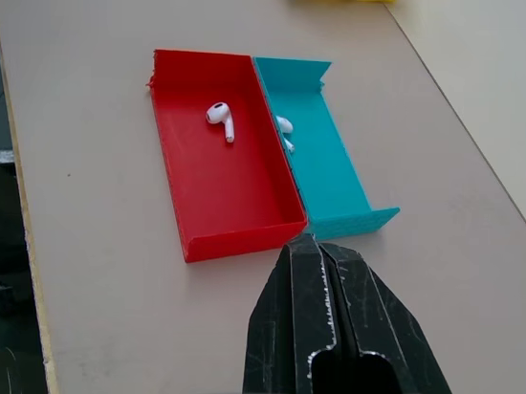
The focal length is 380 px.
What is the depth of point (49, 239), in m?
0.21
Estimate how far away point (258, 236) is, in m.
0.23
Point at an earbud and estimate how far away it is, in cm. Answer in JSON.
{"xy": [217, 114], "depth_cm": 28.0}
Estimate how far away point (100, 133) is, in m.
0.26
